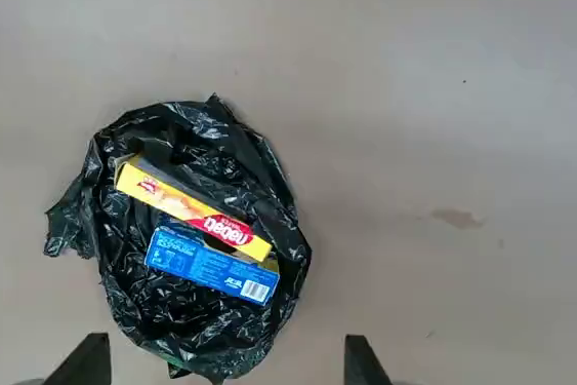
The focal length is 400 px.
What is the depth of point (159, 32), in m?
0.49
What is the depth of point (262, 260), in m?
0.50
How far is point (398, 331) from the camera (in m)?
0.65
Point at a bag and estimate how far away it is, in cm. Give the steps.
Position in the image: (213, 335)
Edges: (94, 136), (283, 324)
Apparent size = sqrt((283 - 94)^2 + (324 - 136)^2) = 267 px
True size ≈ 36.4 cm
Distance from the camera = focal length * true size / apparent size = 400 * 36.4 / 267 = 54.5 cm
